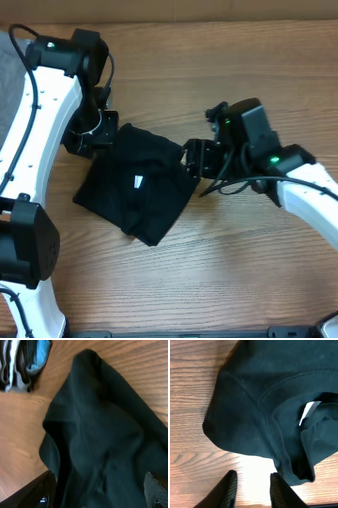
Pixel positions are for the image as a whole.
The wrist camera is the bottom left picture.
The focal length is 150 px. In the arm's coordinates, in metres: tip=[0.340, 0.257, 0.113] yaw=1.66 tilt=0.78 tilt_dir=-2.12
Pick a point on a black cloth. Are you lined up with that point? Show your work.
Black cloth: pixel (105, 437)
Going straight down, the gripper lands at: (158, 452)
Gap right in the picture ≈ -0.070 m
Gap up in the picture ≈ 0.014 m
Picture right, in the arm's axes = (cos(yaw), sin(yaw)) = (cos(1.66), sin(1.66)) = (-0.089, 0.996)
Picture up, in the arm's axes = (-sin(yaw), cos(yaw)) = (-0.996, -0.089)
Move = gap right · picture right + gap up · picture up = -0.070 · (-0.089, 0.996) + 0.014 · (-0.996, -0.089) = (-0.008, -0.071) m
Goal = tip + move = (0.340, 0.257) + (-0.008, -0.071) = (0.332, 0.186) m
Length of the move = √((-0.008)² + (-0.071)²) = 0.071 m
Lined up (within 0.02 m)? 0.071 ≥ 0.02, so no
